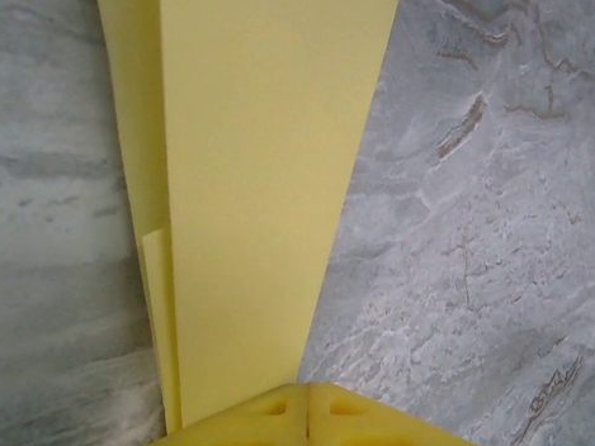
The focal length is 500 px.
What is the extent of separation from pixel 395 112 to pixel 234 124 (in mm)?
49

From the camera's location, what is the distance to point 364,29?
0.241 feet

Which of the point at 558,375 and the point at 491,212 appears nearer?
the point at 491,212

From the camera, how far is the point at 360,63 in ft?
0.248

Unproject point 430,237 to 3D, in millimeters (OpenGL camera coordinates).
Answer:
(32, -3, -119)

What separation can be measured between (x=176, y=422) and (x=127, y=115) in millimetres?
45

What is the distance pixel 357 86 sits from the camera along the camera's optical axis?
0.077 metres

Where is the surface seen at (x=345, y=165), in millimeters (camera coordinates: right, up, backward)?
(8, 9, -81)

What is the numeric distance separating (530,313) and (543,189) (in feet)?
0.139

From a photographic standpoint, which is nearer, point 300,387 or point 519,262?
point 300,387

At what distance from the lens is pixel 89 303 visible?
6.5 cm

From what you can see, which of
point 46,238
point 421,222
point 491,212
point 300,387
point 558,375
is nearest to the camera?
point 46,238

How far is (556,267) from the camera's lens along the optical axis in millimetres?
179

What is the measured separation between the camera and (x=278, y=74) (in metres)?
0.067

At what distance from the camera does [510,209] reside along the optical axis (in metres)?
0.147

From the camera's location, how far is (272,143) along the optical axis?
7.0cm

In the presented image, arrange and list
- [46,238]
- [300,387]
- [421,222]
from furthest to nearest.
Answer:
[421,222] → [300,387] → [46,238]

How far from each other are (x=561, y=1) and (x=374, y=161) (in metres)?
0.100

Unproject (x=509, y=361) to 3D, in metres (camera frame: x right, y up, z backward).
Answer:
(0.069, -0.045, -0.161)

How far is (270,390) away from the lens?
0.281 feet

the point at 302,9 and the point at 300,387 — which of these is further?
the point at 300,387

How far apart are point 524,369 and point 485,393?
0.028 meters
